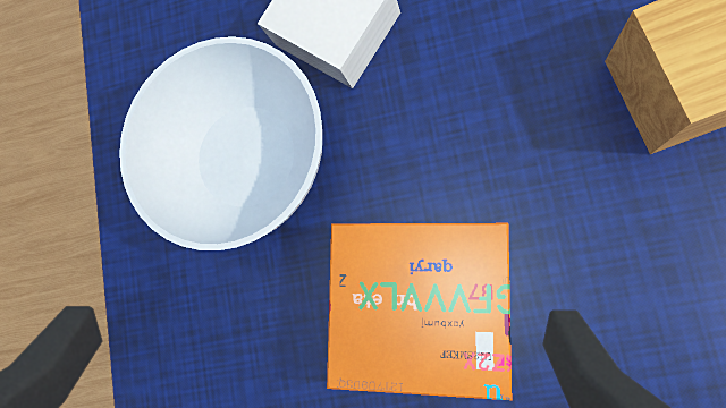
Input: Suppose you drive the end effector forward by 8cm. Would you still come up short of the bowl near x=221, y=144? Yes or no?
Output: Yes
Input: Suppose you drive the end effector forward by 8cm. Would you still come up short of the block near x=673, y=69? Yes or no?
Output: Yes
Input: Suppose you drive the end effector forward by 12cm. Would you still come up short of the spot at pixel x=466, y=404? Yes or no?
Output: No
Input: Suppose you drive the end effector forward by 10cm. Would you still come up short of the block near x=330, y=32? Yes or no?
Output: Yes
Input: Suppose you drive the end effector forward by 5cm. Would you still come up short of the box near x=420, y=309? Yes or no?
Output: Yes
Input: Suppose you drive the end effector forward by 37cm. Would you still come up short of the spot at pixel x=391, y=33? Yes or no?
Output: No
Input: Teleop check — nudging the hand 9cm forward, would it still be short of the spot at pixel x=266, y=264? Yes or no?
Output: Yes
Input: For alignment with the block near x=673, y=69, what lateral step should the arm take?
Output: Right: 12.1cm
